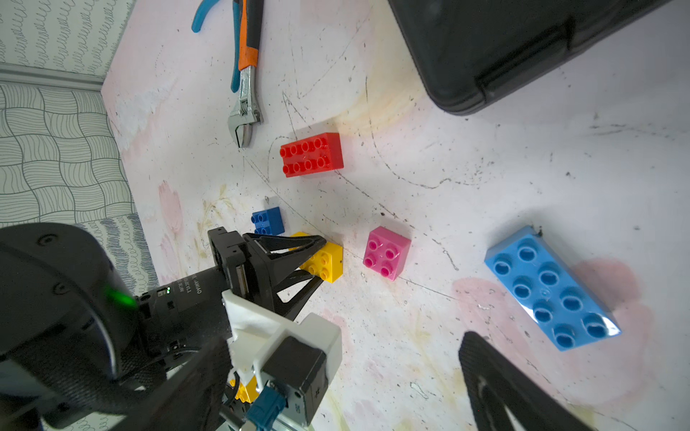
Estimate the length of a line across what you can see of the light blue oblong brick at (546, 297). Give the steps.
True span ~ 3.3 cm
Edges: (528, 313), (573, 276)
Apparent span = sqrt((573 - 528)**2 + (313 - 276)**2) = 58 px
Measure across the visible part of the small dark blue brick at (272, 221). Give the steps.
True span ~ 3.6 cm
Edges: (255, 226), (282, 219)
Apparent span = sqrt((282 - 255)**2 + (226 - 219)**2) = 28 px
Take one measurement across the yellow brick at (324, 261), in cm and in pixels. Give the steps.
True span ~ 3.4 cm
Edges: (316, 252), (339, 277)
Apparent span = sqrt((339 - 316)**2 + (277 - 252)**2) = 34 px
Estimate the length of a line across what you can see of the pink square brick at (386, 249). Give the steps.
True span ~ 3.6 cm
Edges: (377, 272), (394, 232)
Apparent span = sqrt((394 - 377)**2 + (272 - 232)**2) = 43 px
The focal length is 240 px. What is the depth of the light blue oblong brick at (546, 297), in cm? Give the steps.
Depth = focal length * true span / apparent span = 240 * 3.3 / 58 = 13.7 cm
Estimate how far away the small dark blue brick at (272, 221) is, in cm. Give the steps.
Depth = focal length * true span / apparent span = 240 * 3.6 / 28 = 30.9 cm
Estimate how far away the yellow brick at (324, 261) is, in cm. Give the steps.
Depth = focal length * true span / apparent span = 240 * 3.4 / 34 = 24.0 cm
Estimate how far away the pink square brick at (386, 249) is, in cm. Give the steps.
Depth = focal length * true span / apparent span = 240 * 3.6 / 43 = 20.1 cm
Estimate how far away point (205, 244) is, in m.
0.454
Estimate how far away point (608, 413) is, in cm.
15.4
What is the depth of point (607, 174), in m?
0.133
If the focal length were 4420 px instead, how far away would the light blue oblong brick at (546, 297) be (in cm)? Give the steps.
Depth = focal length * true span / apparent span = 4420 * 3.3 / 58 = 251.5 cm
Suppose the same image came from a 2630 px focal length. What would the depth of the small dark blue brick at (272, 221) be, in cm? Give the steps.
Depth = focal length * true span / apparent span = 2630 * 3.6 / 28 = 338.1 cm
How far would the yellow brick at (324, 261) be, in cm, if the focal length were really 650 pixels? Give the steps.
Depth = focal length * true span / apparent span = 650 * 3.4 / 34 = 65.0 cm
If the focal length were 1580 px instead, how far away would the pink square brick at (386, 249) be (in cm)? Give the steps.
Depth = focal length * true span / apparent span = 1580 * 3.6 / 43 = 132.3 cm
